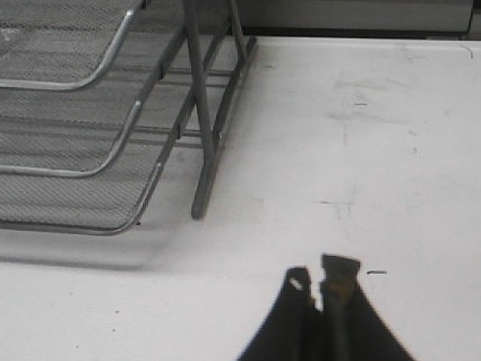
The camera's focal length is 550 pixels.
The TCP must translate sideways to align with the rack at column 94, row 39, by 14.0 cm to the left.
Moving straight along its axis, the tool tip reaches the level of the rack at column 94, row 39 after 26.4 cm.
